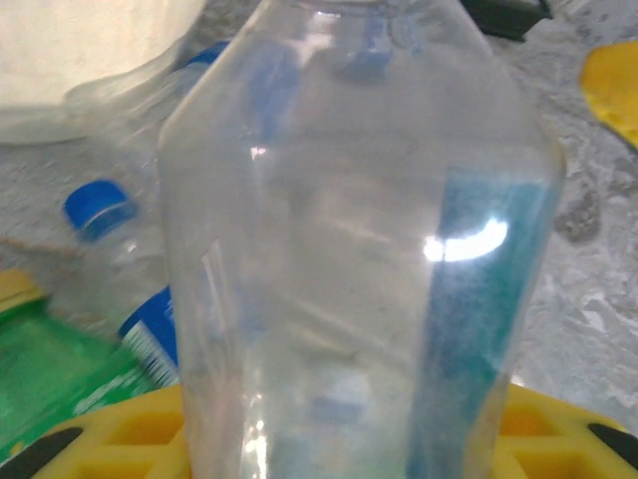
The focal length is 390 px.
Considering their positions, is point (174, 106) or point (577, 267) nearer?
point (174, 106)

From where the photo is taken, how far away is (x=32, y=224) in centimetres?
20.7

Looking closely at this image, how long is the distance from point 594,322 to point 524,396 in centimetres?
40.9

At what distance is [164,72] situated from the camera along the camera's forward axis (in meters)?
0.22

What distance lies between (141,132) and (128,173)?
5.9 cm

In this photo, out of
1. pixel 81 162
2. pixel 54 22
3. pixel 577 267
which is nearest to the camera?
pixel 54 22

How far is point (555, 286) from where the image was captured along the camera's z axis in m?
0.39

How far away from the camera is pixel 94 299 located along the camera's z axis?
0.21 m

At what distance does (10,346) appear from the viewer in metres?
0.15

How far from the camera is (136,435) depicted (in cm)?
6.9

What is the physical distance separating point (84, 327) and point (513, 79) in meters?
0.51

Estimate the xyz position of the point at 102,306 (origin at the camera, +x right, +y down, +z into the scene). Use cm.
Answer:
(-11.8, 3.6, 20.7)

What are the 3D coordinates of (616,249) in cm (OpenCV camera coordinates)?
(34.8, 1.2, 46.0)

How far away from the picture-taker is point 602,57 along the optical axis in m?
0.17

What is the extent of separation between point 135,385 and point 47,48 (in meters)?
0.14

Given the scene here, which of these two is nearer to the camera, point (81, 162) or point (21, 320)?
point (21, 320)

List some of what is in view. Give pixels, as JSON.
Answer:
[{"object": "clear blue-labelled plastic bottle", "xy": [348, 248]}]

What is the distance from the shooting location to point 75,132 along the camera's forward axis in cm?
21.7
